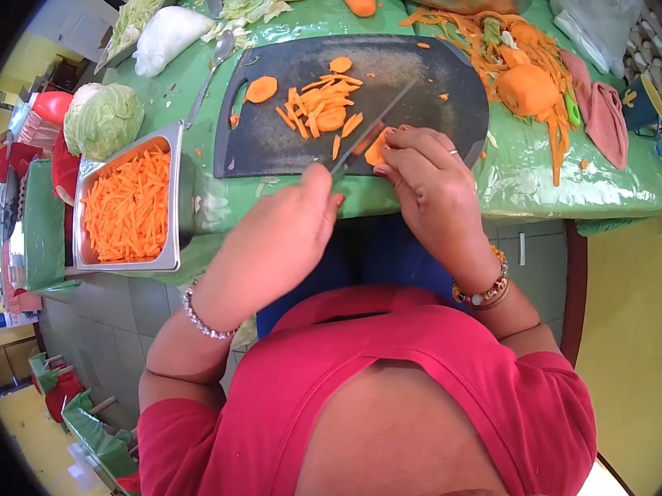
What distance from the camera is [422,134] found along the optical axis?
188 mm

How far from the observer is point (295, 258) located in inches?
7.06

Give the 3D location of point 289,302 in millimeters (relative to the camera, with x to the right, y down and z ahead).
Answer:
(-64, 82, 376)

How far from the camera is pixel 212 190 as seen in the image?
29.1 centimetres

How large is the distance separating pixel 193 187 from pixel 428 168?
27.5cm

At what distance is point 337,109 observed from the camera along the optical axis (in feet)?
0.797

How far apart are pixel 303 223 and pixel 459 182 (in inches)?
4.74

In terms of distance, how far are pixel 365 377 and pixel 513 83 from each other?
0.319 m

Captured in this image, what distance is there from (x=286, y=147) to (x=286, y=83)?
3.47 inches

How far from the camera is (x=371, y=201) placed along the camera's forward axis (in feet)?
0.831

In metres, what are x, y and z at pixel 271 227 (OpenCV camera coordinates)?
(-0.041, -0.014, 0.171)

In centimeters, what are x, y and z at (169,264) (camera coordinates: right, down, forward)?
(-17.1, 1.7, 23.0)

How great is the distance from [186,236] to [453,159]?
0.995 ft

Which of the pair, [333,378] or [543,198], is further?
[543,198]

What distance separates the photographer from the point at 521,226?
2.704ft

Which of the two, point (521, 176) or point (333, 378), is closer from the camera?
point (333, 378)

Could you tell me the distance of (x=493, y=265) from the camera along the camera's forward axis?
8.68 inches

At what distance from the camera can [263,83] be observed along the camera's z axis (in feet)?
0.840

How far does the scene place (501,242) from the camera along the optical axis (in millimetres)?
876

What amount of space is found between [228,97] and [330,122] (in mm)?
155
